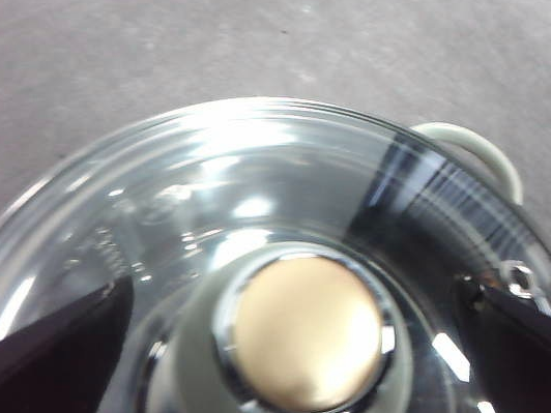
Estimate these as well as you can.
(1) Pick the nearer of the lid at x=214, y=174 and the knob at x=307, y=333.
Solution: The knob
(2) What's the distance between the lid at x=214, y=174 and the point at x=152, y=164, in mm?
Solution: 30 millimetres
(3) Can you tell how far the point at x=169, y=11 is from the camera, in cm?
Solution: 45.8 centimetres
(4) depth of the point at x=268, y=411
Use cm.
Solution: 11.7 centimetres
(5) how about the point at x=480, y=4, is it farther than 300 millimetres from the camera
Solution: Yes
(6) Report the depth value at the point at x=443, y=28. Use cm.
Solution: 47.8 centimetres
